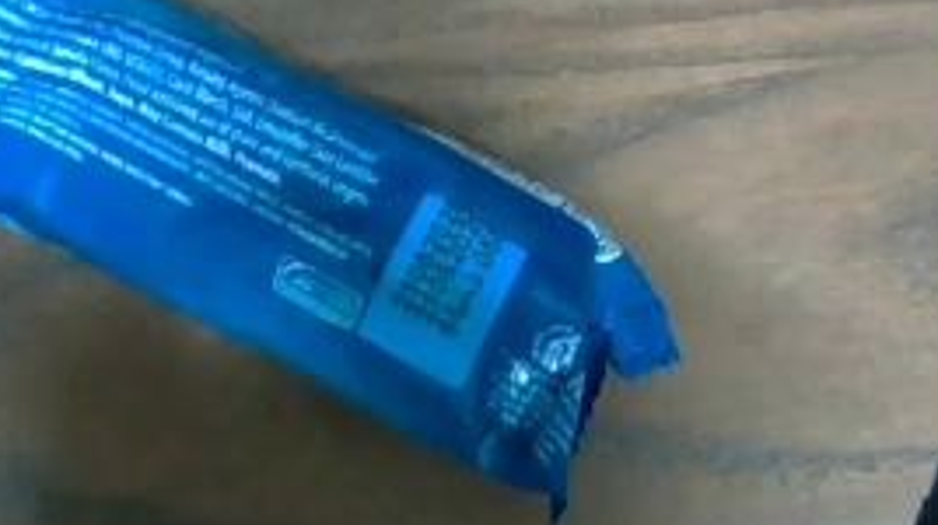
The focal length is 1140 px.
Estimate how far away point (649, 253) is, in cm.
20.6
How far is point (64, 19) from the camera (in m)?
0.179
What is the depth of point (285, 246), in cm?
16.8
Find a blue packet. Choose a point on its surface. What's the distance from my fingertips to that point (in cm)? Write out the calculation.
Where the fingertips would meet: at (369, 514), depth ≈ 9.5 cm
Blue packet: at (358, 246), depth ≈ 16.5 cm
Forward = object depth - fingertip depth = 16.5 - 9.5 = 7.0 cm
Right of the fingertips ≈ -0.2 cm
Down from the fingertips ≈ -1.4 cm
Total distance = √(forward² + right² + down²) = √(7.0² + (-0.2)² + (-1.4)²) = 7.1 cm
